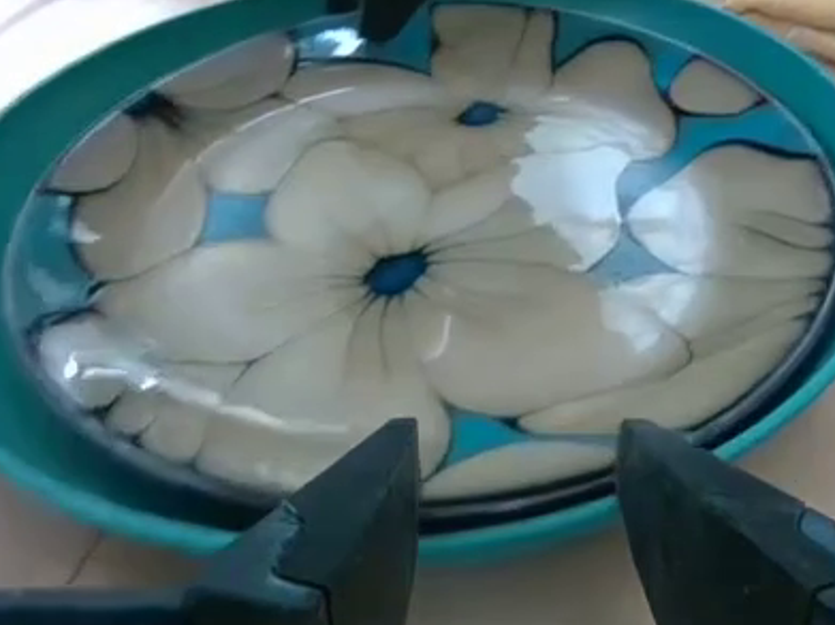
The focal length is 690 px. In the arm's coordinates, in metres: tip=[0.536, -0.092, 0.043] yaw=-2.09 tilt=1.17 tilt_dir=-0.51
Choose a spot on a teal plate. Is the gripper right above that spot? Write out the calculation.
Teal plate: pixel (13, 427)
Spot straight below the gripper: (518, 520)
Offset right in the image ≈ -0.096 m
Offset up in the image ≈ 0.017 m
Image right, in the arm's axes = (cos(yaw), sin(yaw)) = (cos(-2.09), sin(-2.09)) = (-0.496, -0.868)
Image up, in the arm's axes = (-sin(yaw), cos(yaw)) = (0.868, -0.496)
Move = offset right * image right + offset up * image up = -0.096 * (-0.496, -0.868) + 0.017 * (0.868, -0.496) = (0.062, 0.075) m
Goal = tip + move = (0.536, -0.092) + (0.062, 0.075) = (0.598, -0.017) m
Length of the move = sqrt(0.062^2 + 0.075^2) = 0.097 m
Lined up (within 0.02 m)? 0.097 >= 0.02, so no
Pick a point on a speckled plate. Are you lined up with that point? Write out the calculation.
Speckled plate: pixel (517, 227)
Spot straight below the gripper: (518, 520)
Offset right in the image ≈ 0.006 m
Offset up in the image ≈ 0.097 m
Image right, in the arm's axes = (cos(yaw), sin(yaw)) = (cos(-2.09), sin(-2.09)) = (-0.496, -0.868)
Image up, in the arm's axes = (-sin(yaw), cos(yaw)) = (0.868, -0.496)
Move = offset right * image right + offset up * image up = 0.006 * (-0.496, -0.868) + 0.097 * (0.868, -0.496) = (0.081, -0.053) m
Goal = tip + move = (0.536, -0.092) + (0.081, -0.053) = (0.617, -0.145) m
Length of the move = sqrt(0.081^2 + (-0.053)^2) = 0.097 m
Lined up (within 0.02 m)? 0.097 >= 0.02, so no
